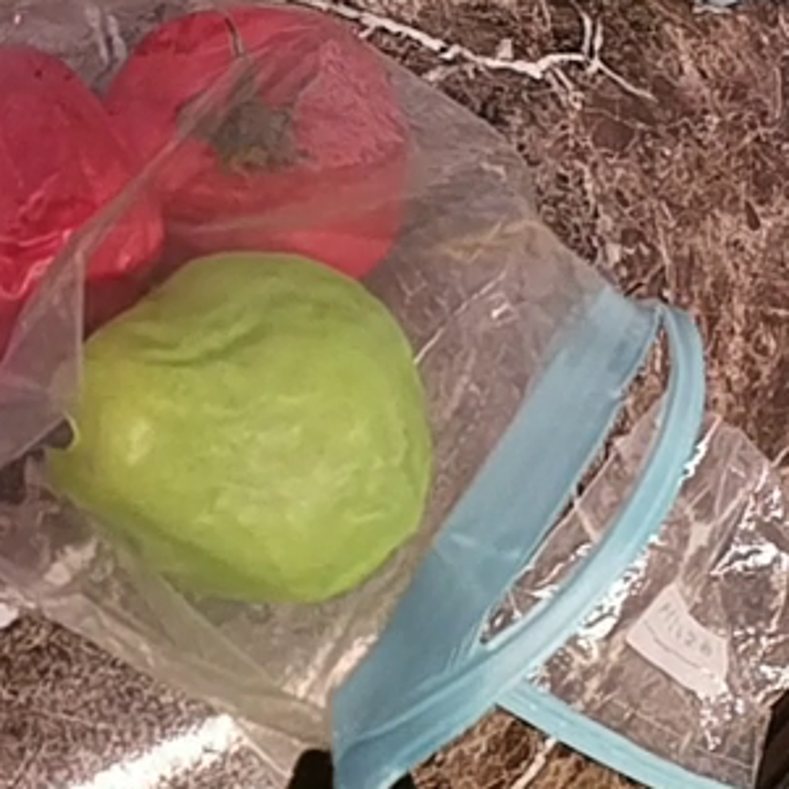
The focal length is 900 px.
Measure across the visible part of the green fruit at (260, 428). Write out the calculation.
Real size ≈ 7.0 cm
Edges: (122, 315), (400, 544)
Size in the image = sqrt((400 - 122)^2 + (544 - 315)^2) = 360 px
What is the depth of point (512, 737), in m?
0.292
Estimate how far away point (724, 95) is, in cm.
45.4
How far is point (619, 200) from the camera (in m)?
0.377
